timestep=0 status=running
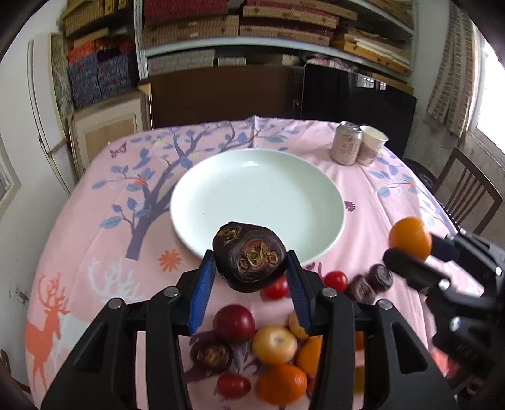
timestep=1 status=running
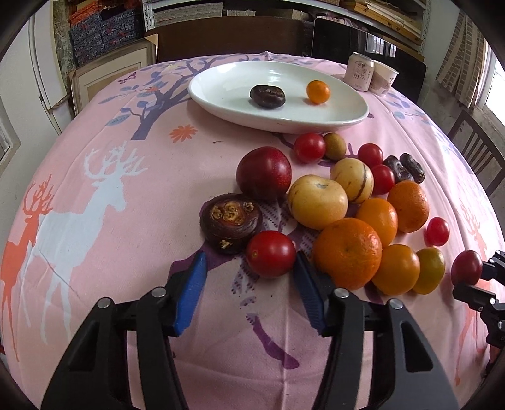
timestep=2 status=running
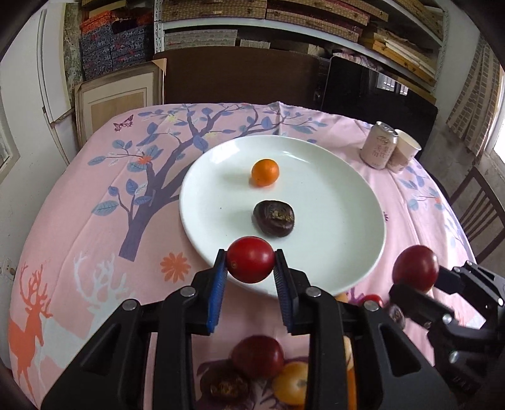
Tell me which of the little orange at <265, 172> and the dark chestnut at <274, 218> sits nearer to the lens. The dark chestnut.
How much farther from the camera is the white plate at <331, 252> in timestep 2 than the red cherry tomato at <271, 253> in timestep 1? 10 cm.
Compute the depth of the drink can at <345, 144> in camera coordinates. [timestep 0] About 37 cm.
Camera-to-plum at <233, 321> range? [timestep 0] About 16 cm.
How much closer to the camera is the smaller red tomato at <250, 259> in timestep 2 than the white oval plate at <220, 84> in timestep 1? 16 cm.
